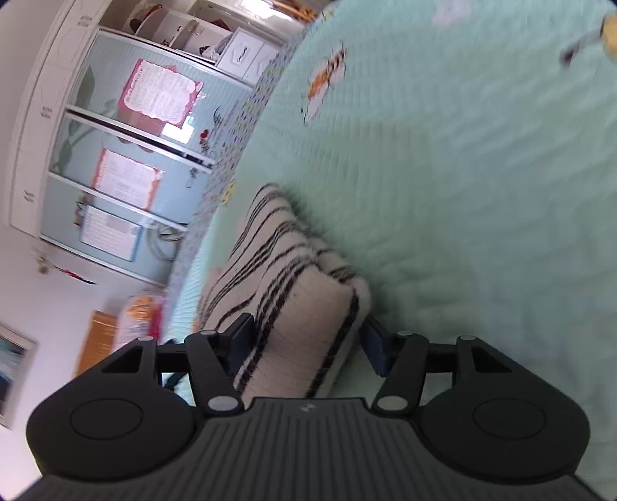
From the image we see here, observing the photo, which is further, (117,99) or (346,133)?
(117,99)

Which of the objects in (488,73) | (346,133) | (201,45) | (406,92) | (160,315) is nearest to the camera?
(488,73)

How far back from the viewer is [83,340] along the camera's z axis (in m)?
1.581

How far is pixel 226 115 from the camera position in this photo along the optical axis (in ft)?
6.725

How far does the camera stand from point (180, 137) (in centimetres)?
203.1

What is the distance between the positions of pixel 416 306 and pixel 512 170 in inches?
3.26

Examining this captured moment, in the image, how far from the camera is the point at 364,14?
0.336 meters

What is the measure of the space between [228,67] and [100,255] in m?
2.107

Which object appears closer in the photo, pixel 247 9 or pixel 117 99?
pixel 117 99

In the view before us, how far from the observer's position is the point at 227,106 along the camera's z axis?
2.014 metres

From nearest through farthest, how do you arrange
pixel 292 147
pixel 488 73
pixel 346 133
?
1. pixel 488 73
2. pixel 346 133
3. pixel 292 147

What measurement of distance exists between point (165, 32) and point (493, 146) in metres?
2.861

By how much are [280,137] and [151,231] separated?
2.367 metres

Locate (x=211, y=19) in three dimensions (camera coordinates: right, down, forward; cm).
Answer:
(-99.1, -233.4, 204.8)

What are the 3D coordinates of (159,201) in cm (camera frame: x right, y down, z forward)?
(-132.3, -44.1, 225.2)

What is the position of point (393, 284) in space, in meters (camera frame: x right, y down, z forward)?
(0.046, 0.019, 0.155)

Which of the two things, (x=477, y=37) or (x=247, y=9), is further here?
(x=247, y=9)

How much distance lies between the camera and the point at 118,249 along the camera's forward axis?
233.0cm

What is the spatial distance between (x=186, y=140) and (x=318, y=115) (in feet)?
6.981

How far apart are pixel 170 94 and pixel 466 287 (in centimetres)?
242.6

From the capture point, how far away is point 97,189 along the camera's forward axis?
199.7 centimetres

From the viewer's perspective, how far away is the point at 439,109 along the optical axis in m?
0.158

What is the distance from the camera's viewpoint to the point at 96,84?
5.054 feet
